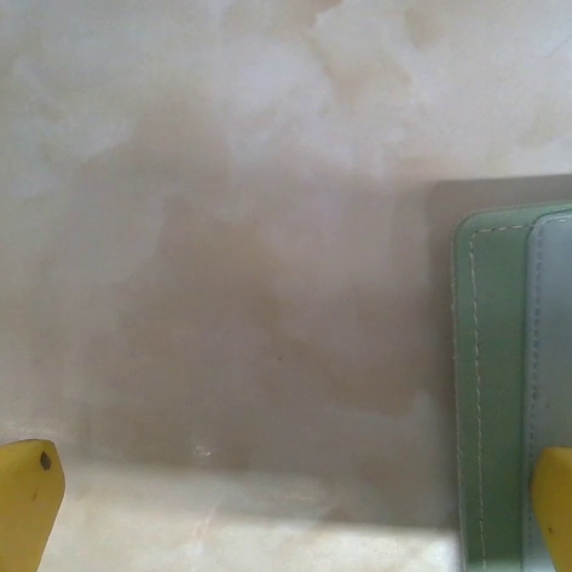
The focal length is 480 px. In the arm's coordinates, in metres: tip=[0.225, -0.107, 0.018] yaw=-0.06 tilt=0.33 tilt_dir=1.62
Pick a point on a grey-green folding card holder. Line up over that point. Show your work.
Grey-green folding card holder: pixel (496, 253)
Going straight down, the gripper lands at: (298, 445)
Offset right in the image ≈ 0.037 m
Offset up in the image ≈ 0.042 m
Image right, in the arm's axes = (cos(yaw), sin(yaw)) = (cos(-0.06), sin(-0.06)) = (0.998, -0.060)
Image up, in the arm's axes = (-sin(yaw), cos(yaw)) = (0.060, 0.998)
Move = offset right * image right + offset up * image up = 0.037 * (0.998, -0.060) + 0.042 * (0.060, 0.998) = (0.039, 0.040) m
Goal = tip + move = (0.225, -0.107) + (0.039, 0.040) = (0.264, -0.067) m
Distance to move = sqrt(0.039^2 + 0.040^2) = 0.056 m
Lined up before moving (within 0.02 m)? 0.056 >= 0.02, so no
